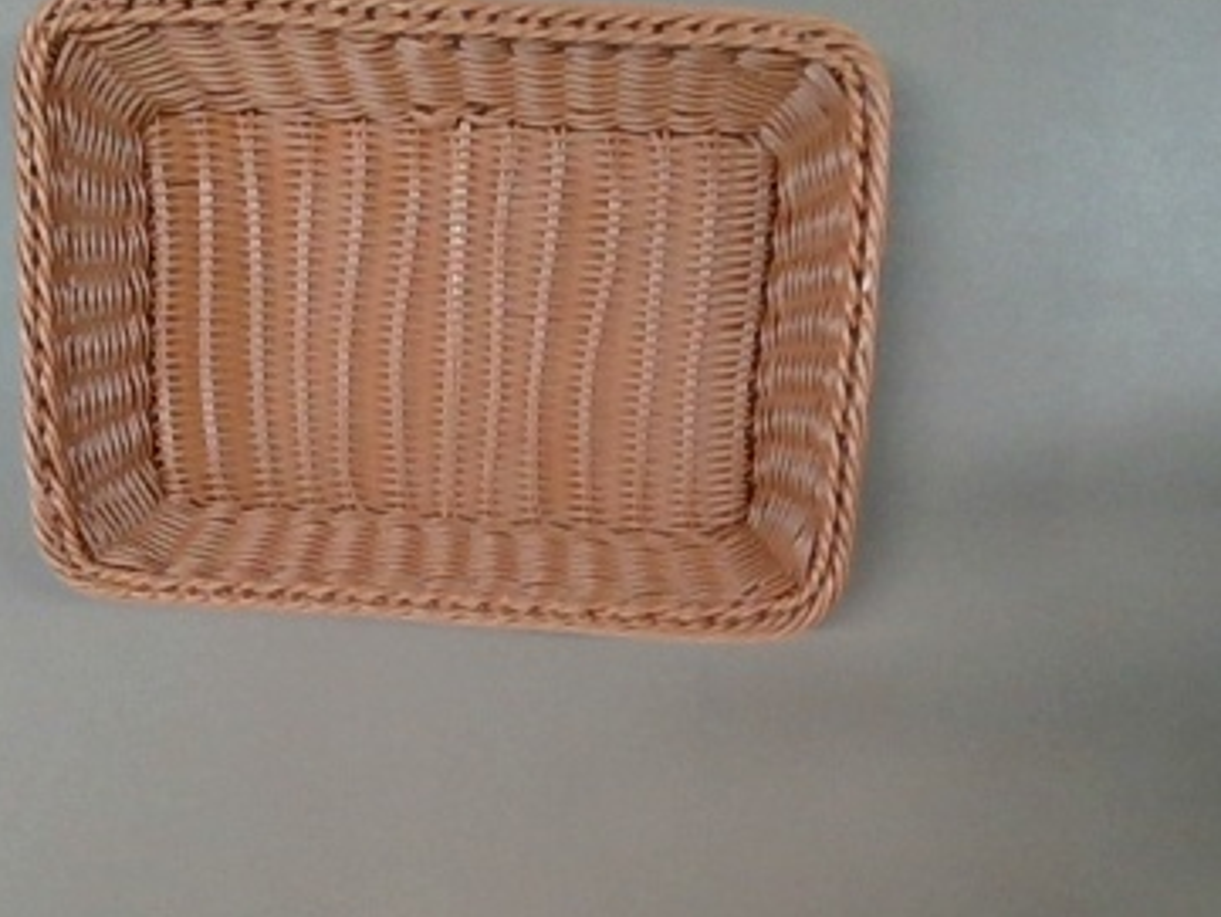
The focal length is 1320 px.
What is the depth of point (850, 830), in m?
0.639
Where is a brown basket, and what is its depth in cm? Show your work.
Position in the image: (451, 25)
Edges: (20, 286), (875, 333)
Size in pixels = √((875 - 20)² + (333 - 286)²) = 856 px
True size ≈ 34.7 cm
Depth = focal length × true size / size in pixels = 1320 × 34.7 / 856 = 53.5 cm
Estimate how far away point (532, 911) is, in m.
0.654
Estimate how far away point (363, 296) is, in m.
0.587
